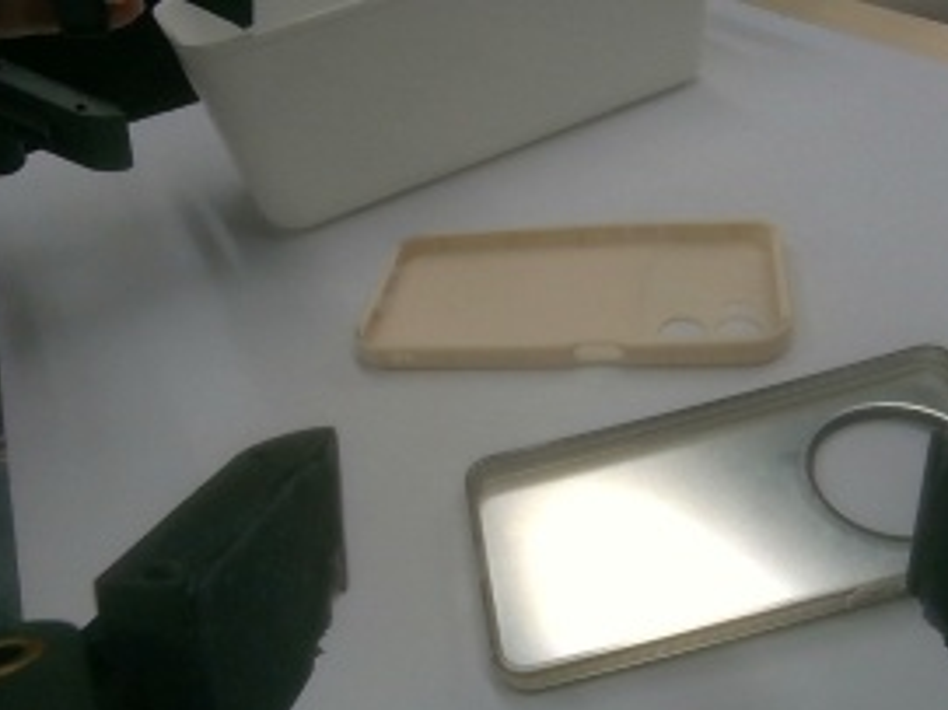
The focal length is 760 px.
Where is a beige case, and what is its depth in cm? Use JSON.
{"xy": [571, 299], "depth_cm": 31.5}
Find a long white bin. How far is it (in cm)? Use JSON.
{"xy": [432, 89], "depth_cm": 36.5}
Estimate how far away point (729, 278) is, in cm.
31.1
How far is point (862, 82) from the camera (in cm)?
42.0
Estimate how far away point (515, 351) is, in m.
0.290
